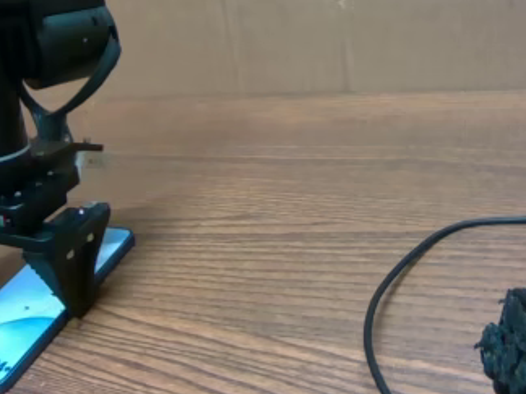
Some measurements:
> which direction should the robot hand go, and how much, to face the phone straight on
150mm left and 197mm down should do it.
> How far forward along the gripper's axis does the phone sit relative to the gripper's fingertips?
Estimated 194mm.
